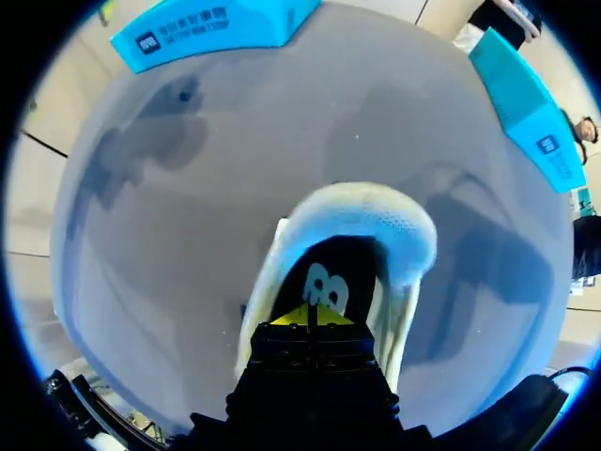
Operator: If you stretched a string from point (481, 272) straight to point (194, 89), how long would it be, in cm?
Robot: Approximately 43.0 centimeters.
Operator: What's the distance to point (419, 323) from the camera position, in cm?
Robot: Close to 15.8 centimeters.
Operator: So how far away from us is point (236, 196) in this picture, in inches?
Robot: The camera is 6.5 inches from point (236, 196).
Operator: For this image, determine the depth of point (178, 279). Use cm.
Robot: Maybe 15.3 centimeters.
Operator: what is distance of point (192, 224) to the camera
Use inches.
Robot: Close to 6.3 inches.
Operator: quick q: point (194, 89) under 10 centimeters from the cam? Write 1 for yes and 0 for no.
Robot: 0
